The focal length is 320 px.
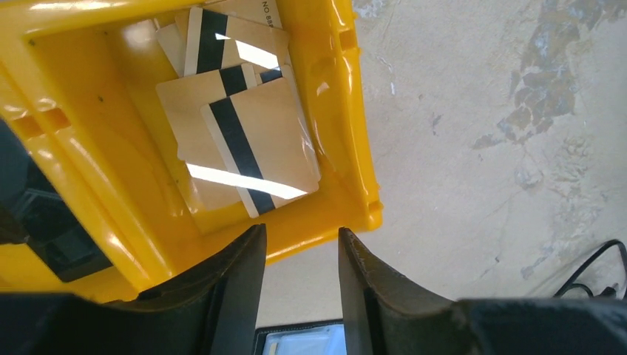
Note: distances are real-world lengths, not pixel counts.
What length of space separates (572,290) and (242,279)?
1.886 feet

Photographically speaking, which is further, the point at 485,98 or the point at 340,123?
the point at 485,98

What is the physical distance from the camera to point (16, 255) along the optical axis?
196 millimetres

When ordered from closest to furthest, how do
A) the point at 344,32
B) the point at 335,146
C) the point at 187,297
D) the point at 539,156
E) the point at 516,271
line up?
1. the point at 187,297
2. the point at 344,32
3. the point at 335,146
4. the point at 539,156
5. the point at 516,271

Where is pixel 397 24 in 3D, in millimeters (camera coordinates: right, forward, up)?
(54, 215, 106)

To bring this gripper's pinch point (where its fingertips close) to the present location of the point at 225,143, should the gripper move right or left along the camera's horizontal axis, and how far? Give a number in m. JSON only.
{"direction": "left", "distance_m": 0.049}

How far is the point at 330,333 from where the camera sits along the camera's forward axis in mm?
335

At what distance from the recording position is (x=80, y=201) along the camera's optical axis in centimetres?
12.4

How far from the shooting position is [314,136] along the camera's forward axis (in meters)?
0.212

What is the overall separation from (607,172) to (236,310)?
1.542 feet

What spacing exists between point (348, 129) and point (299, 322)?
0.242 metres

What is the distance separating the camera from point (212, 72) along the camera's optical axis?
17.7cm

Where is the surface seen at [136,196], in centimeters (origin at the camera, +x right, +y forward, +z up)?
(-8.0, 13.9, -0.7)

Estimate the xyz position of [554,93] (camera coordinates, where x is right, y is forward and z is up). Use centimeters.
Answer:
(21.8, 29.0, 8.0)

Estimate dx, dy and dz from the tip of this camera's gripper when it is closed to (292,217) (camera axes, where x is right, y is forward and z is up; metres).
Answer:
(-0.011, 0.082, -0.003)

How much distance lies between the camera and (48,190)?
0.177 meters

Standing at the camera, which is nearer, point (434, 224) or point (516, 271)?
point (434, 224)

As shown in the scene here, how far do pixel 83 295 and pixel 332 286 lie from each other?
20.1cm

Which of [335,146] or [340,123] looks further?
[335,146]

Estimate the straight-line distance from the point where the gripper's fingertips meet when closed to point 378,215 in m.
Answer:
0.054

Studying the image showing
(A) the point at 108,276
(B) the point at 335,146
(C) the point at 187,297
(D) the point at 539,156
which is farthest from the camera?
(D) the point at 539,156

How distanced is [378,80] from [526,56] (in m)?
0.136

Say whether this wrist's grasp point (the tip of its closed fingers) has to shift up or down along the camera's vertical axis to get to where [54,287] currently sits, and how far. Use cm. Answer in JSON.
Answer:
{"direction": "down", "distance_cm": 4.7}

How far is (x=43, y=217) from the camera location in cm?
18.3

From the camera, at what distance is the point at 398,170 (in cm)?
27.3

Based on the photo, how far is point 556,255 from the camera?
42.9cm

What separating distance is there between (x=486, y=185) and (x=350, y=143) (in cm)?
22.2
